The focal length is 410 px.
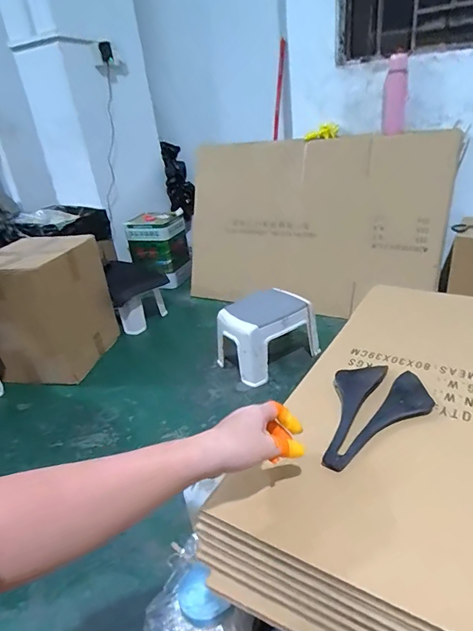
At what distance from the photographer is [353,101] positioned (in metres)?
1.558

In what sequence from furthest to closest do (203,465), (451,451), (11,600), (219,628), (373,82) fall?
(373,82)
(11,600)
(219,628)
(451,451)
(203,465)

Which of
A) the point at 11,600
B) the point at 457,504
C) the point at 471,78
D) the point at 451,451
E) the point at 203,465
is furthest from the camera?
the point at 471,78

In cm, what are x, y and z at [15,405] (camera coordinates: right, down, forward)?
(-71.1, 29.1, 132.7)

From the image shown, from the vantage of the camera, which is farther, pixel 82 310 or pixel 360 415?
pixel 82 310

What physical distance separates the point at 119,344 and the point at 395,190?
3.913 feet

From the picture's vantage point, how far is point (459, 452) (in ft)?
1.677

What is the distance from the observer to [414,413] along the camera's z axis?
55.5 centimetres

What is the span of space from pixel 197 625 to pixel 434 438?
0.447 metres

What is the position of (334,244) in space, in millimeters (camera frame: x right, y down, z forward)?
(391, -280, 1622)

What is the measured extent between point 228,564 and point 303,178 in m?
1.448

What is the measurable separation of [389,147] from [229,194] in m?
0.644

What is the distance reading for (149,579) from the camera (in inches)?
31.73

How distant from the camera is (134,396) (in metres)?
1.360

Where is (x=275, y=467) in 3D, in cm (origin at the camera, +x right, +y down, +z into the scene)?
(4.9, 19.1, 50.6)

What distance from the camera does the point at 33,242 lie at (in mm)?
1436

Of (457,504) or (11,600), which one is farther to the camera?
(11,600)

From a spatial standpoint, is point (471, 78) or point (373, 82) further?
point (373, 82)

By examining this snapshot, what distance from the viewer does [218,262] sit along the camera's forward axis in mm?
1820

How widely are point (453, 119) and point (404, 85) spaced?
8.20 inches

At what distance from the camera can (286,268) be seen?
1.716m

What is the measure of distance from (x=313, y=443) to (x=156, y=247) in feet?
5.022

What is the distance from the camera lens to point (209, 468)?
0.400 meters
